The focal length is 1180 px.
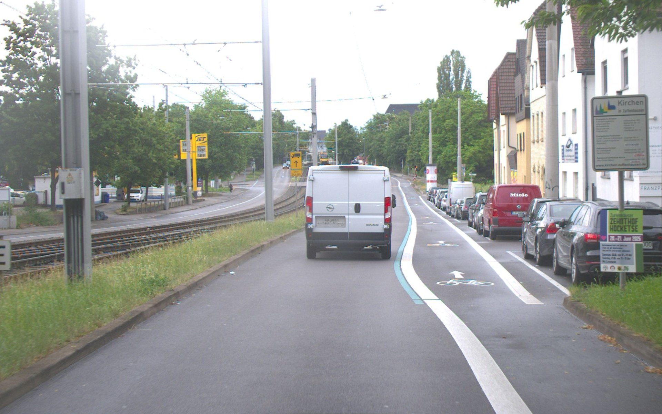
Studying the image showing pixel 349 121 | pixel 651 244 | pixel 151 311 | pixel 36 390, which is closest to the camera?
pixel 36 390

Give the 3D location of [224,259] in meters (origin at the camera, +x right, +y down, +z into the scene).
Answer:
(-2.15, 1.16, 24.28)

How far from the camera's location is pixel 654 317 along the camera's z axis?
1214cm

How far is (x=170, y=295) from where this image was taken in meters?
16.2

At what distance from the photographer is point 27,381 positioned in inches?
343

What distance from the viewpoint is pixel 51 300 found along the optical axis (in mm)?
12718

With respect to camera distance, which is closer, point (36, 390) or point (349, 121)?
point (36, 390)

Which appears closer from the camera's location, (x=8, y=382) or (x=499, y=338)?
(x=8, y=382)

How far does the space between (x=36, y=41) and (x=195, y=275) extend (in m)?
62.9

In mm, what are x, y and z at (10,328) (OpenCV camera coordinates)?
(-2826, 1111, 10497)

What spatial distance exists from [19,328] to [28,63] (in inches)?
2771

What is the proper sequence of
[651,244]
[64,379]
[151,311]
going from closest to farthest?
[64,379]
[151,311]
[651,244]

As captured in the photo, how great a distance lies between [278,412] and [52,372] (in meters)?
2.11

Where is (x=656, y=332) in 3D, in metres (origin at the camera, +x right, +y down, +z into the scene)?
(3.15, 1.23, 11.34)

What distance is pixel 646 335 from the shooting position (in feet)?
38.7

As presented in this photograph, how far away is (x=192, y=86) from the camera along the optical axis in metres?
45.9

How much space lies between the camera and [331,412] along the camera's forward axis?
8.41 meters

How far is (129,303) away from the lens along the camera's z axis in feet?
47.5

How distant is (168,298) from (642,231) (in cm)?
643

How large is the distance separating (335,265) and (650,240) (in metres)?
8.83

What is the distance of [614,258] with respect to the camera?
16102 mm

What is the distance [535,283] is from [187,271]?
6.18 m

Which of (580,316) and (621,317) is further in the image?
(580,316)
